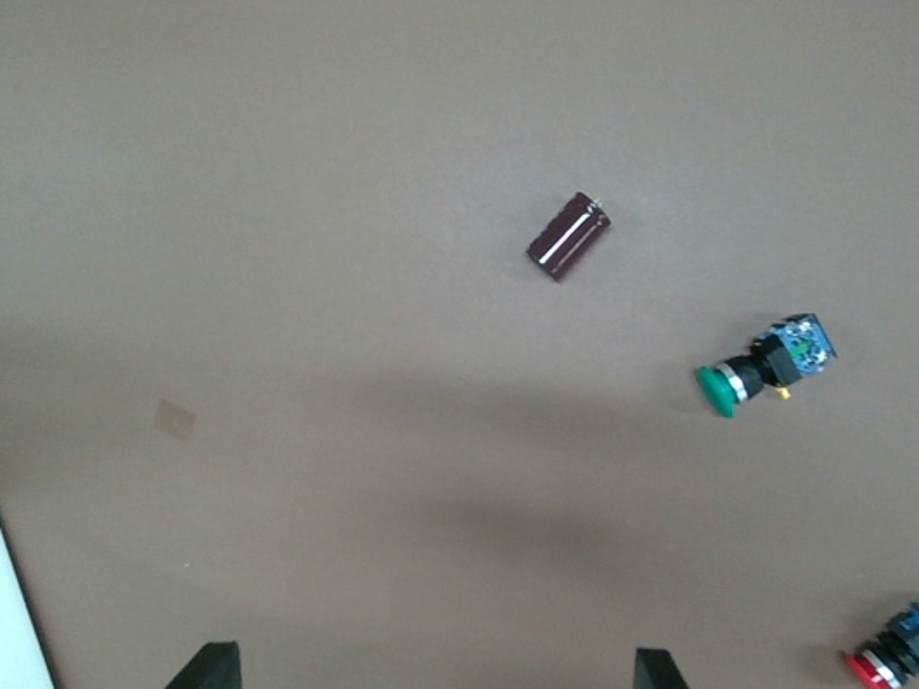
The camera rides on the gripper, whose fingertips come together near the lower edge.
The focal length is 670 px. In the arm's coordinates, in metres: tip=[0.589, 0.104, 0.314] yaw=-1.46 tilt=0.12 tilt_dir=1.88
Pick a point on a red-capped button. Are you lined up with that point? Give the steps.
Red-capped button: at (906, 651)
Going straight down, the gripper lands at: (522, 439)
Error right in the picture ~ 0.262 m
Error up in the picture ~ -0.140 m
Picture right, in the arm's axes = (cos(yaw), sin(yaw)) = (cos(-1.46), sin(-1.46)) = (0.111, -0.994)
Picture up, in the arm's axes = (-sin(yaw), cos(yaw)) = (0.994, 0.111)
Move = error right * picture right + error up * picture up = 0.262 * (0.111, -0.994) + (-0.140) * (0.994, 0.111) = (-0.110, -0.276) m
Goal = tip + move = (0.589, 0.104) + (-0.110, -0.276) = (0.479, -0.172) m
Length of the move = sqrt((-0.110)**2 + (-0.276)**2) = 0.297 m
Lined up (within 0.02 m)? 0.297 >= 0.02, so no
